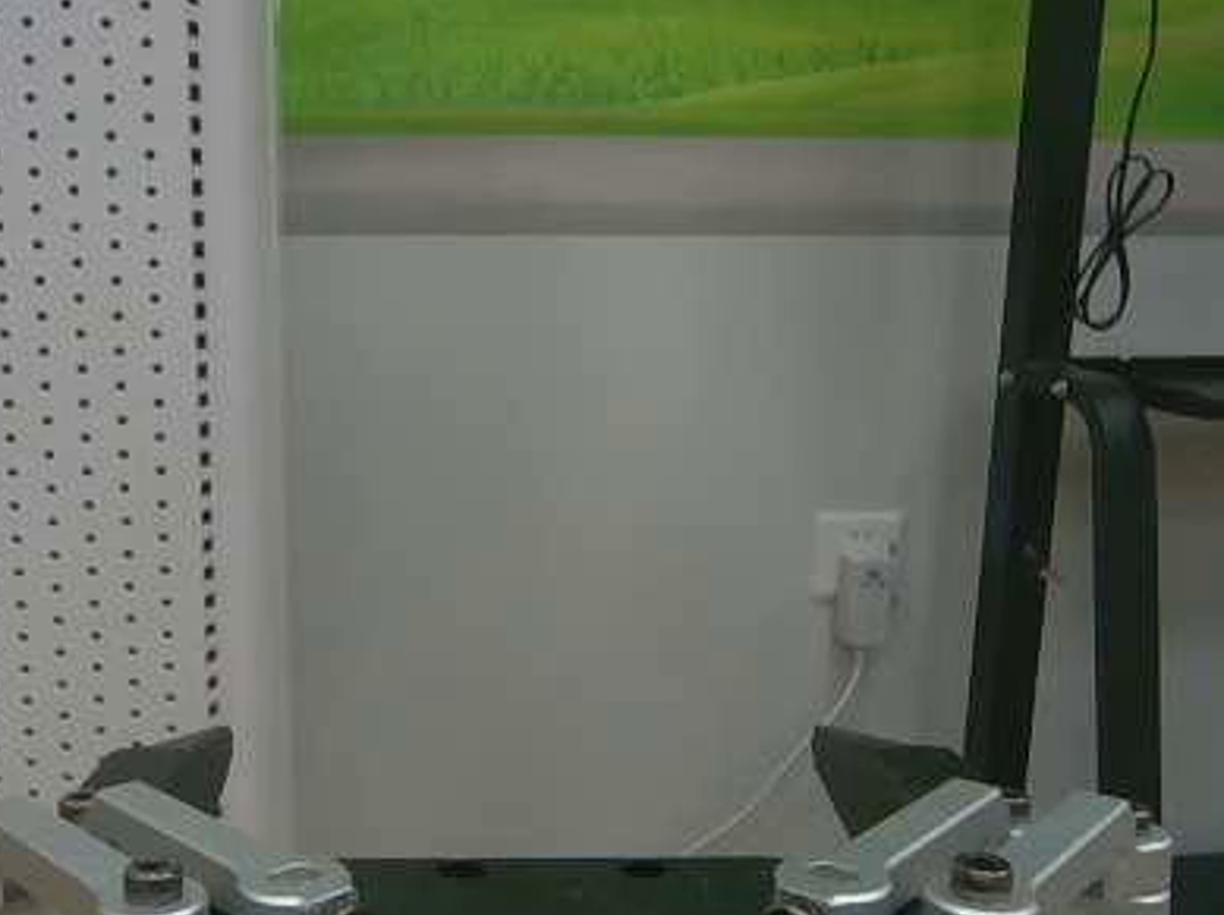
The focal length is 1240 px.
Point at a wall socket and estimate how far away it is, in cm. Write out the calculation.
Pixel: (873, 536)
Edges: (813, 554), (901, 554)
Size in the image = 901 - 813 = 88 px
Physical size ≈ 8.3 cm
Distance = focal length * physical size / size in the image = 1240 * 8.3 / 88 = 117.0 cm
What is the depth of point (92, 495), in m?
0.574
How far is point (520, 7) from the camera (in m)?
1.053
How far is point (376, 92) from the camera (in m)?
1.058
